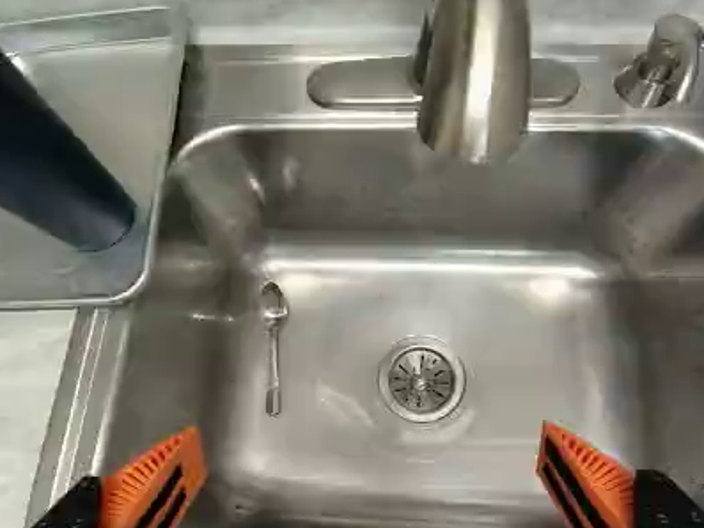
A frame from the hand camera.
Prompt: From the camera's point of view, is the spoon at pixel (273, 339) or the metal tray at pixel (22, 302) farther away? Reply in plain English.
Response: For the metal tray at pixel (22, 302) versus the spoon at pixel (273, 339), the deeper object is the spoon.

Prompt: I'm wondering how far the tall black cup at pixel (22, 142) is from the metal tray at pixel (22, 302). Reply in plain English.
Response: A straight line from the metal tray at pixel (22, 302) to the tall black cup at pixel (22, 142) would be 5.6 inches long.

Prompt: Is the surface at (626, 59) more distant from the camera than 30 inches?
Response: nope

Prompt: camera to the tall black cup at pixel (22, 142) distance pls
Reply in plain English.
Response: The camera is separated from the tall black cup at pixel (22, 142) by 11.4 inches.

